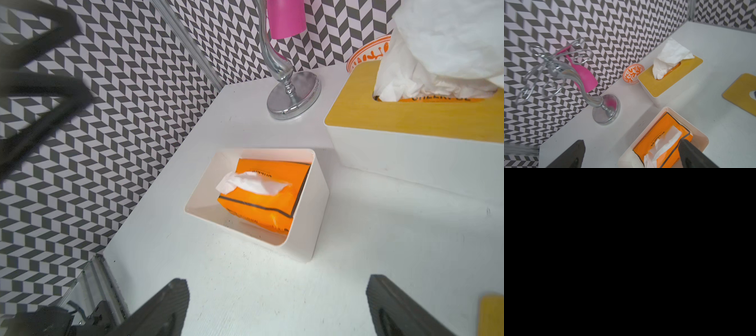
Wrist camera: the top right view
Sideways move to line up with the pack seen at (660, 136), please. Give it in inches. About 3.7 in right.
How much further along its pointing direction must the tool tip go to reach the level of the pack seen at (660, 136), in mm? About 129 mm along the axis.
